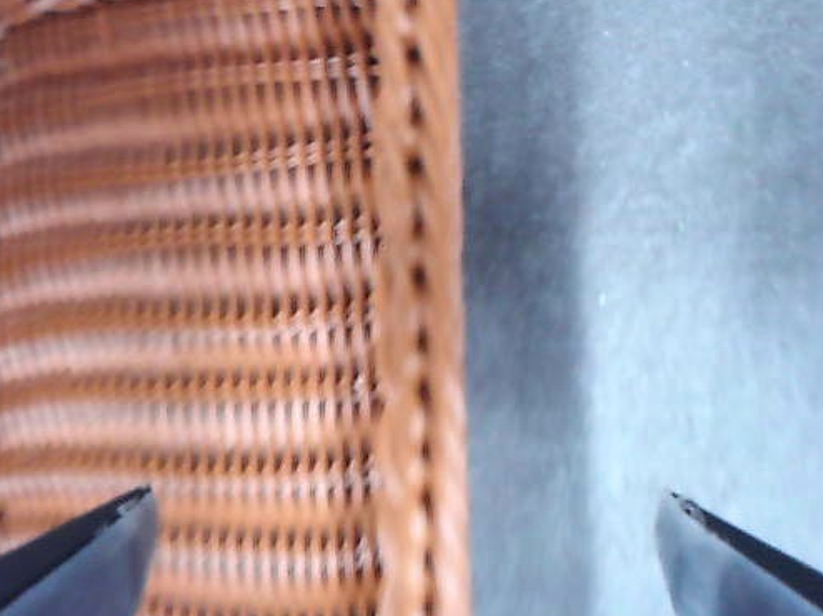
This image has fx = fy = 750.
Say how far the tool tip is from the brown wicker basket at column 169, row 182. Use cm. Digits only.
13.4
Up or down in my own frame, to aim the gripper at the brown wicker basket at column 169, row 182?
up
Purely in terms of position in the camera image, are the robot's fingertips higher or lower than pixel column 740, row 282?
lower
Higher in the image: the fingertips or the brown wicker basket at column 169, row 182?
the brown wicker basket at column 169, row 182
